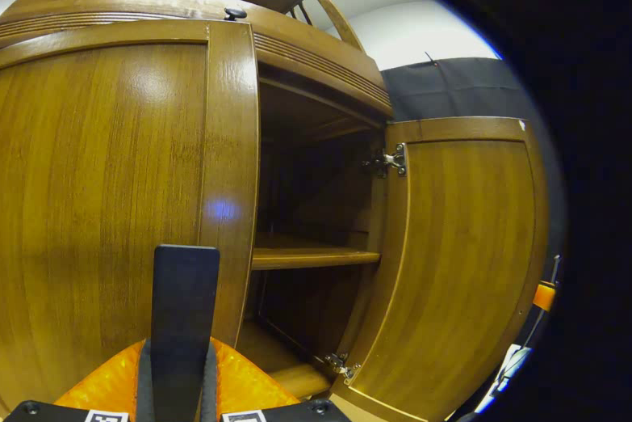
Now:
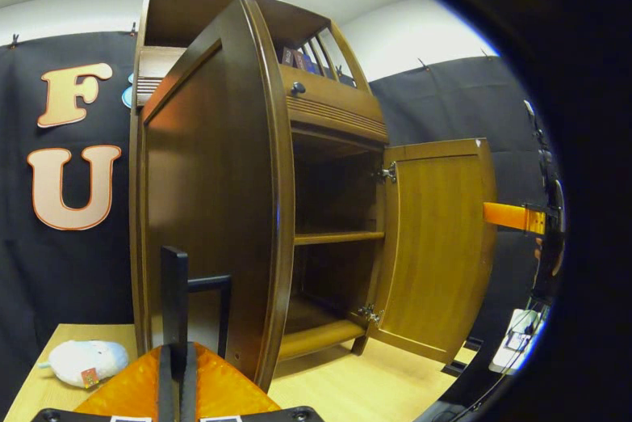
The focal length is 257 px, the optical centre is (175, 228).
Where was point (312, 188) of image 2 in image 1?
[281, 184]
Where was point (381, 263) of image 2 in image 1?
[368, 301]
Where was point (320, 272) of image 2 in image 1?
[281, 296]
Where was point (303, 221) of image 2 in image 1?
[267, 224]
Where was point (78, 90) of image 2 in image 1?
hidden
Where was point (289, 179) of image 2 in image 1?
moved
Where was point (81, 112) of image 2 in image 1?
hidden
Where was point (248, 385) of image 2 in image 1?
on the gripper
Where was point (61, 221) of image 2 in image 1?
out of view
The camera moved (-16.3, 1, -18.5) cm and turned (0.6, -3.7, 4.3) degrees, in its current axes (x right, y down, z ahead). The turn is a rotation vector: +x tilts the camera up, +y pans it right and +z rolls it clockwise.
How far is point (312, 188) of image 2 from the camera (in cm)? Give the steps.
Match in image 1: (281, 184)
Lens distortion: too large to triangulate
Estimated depth ≈ 74.4 cm
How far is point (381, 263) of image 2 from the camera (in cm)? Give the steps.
Match in image 1: (368, 301)
Lens distortion: too large to triangulate
Estimated depth ≈ 46.7 cm
